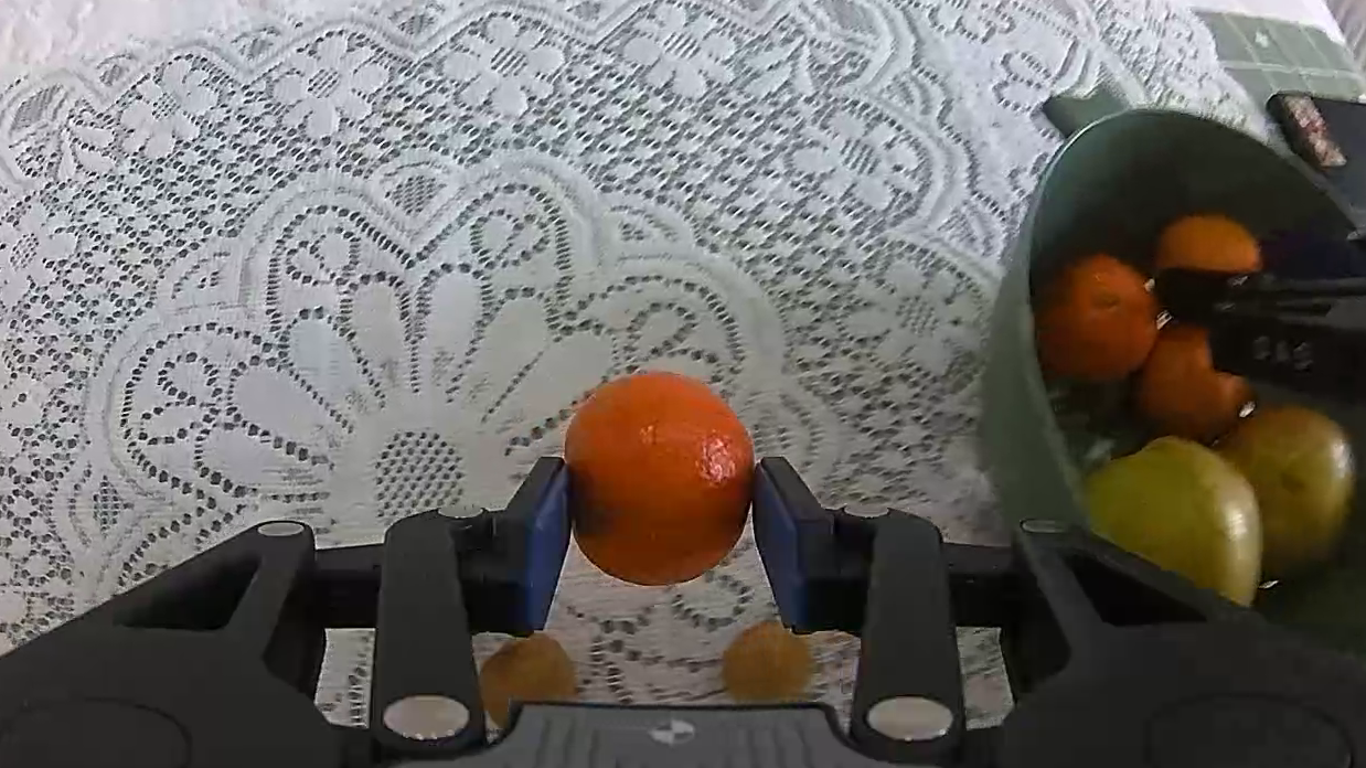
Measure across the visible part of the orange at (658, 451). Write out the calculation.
Real span ≈ 4.0 cm
Edges: (658, 372), (658, 584)
Span in the image = 584 - 372 = 212 px
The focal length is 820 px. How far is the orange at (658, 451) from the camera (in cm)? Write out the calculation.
Depth = focal length * real span / span in the image = 820 * 4.0 / 212 = 15.5 cm
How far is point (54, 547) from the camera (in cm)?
20.7
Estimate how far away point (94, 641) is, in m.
0.06
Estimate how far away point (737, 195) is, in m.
0.30
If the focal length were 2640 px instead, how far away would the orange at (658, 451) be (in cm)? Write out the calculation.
Depth = focal length * real span / span in the image = 2640 * 4.0 / 212 = 49.8 cm
